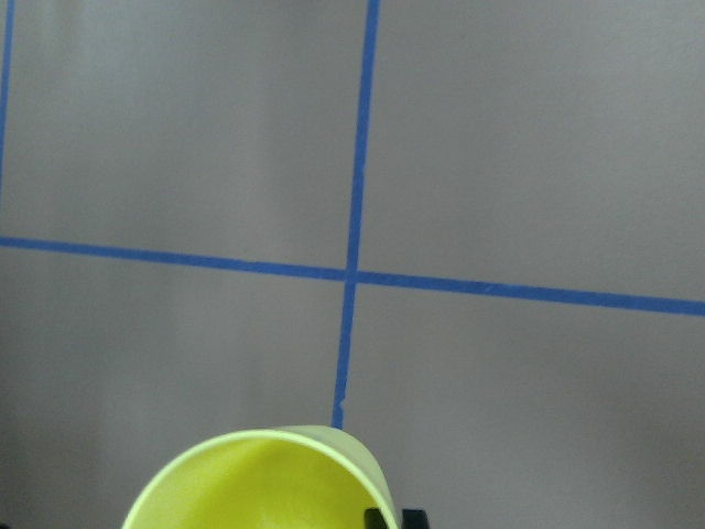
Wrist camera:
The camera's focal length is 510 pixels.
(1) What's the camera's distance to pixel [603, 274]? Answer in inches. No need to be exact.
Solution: 14 in
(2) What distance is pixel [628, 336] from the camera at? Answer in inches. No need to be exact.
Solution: 14 in
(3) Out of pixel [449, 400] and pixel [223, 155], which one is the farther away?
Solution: pixel [223, 155]
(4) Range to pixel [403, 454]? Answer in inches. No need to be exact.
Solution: 16 in
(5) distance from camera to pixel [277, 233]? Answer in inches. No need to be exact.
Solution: 17 in
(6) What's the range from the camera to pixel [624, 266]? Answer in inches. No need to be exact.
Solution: 14 in
